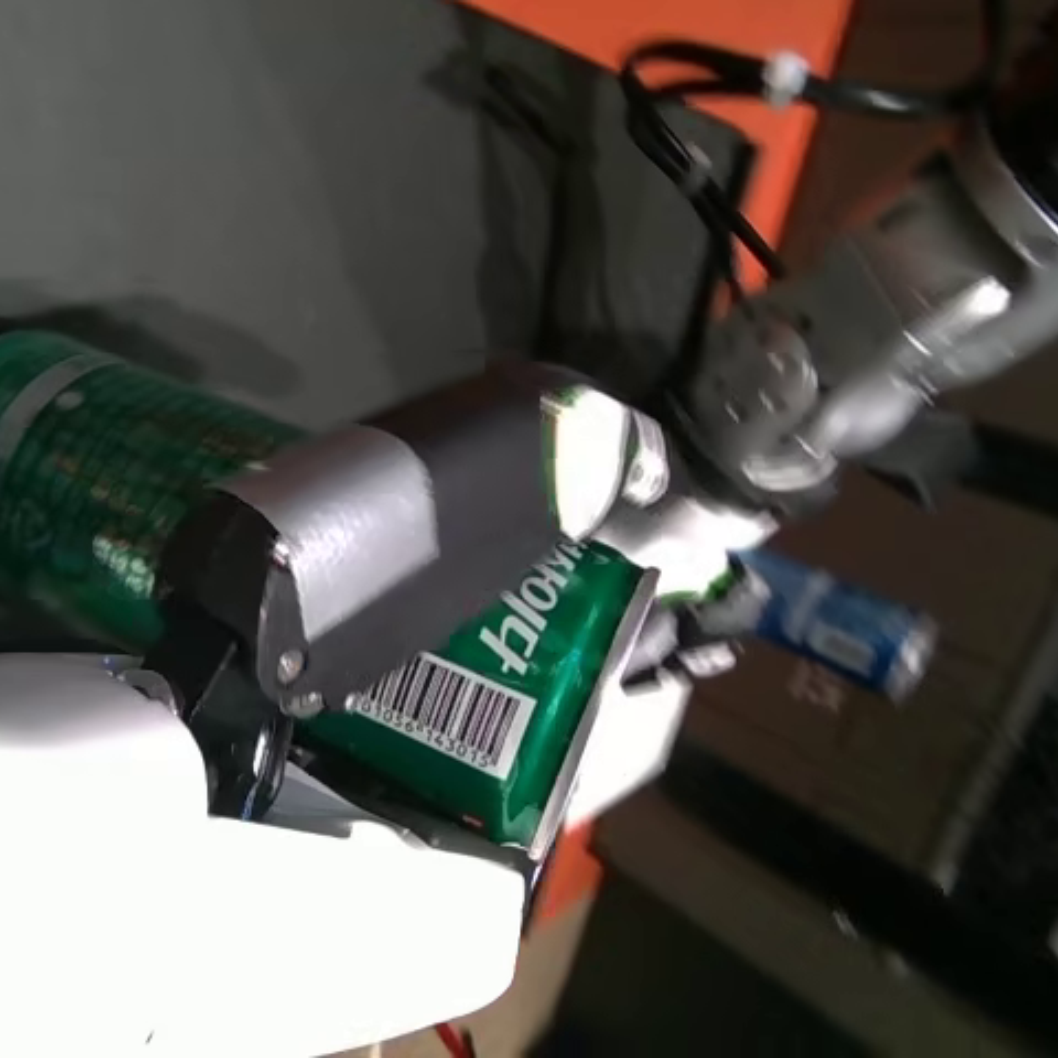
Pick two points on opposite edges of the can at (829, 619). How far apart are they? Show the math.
True size ≈ 4.9 cm
Endpoints: (813, 660), (844, 584)
Apparent size = √((844 − 813)² + (660 − 584)²) = 82 px
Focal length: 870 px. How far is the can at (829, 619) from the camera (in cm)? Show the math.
Distance = focal length × true size ÷ apparent size = 870 × 4.9 ÷ 82 = 52.0 cm
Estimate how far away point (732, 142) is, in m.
0.39
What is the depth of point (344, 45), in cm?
23.1
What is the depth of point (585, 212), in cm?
33.3
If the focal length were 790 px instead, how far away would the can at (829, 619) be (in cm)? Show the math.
Distance = focal length × true size ÷ apparent size = 790 × 4.9 ÷ 82 = 47.2 cm
